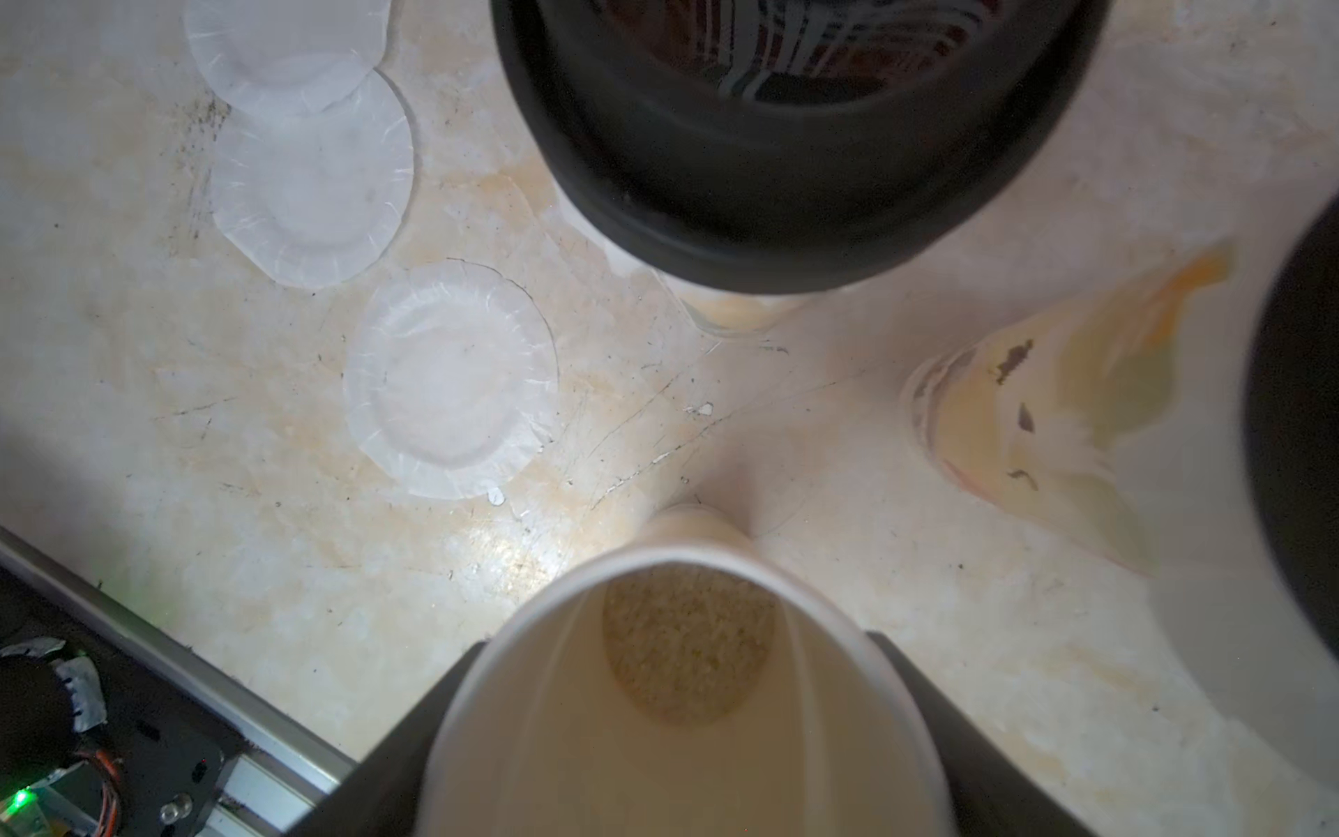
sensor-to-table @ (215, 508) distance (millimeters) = 257
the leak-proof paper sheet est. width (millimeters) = 119
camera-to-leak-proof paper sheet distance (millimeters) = 249
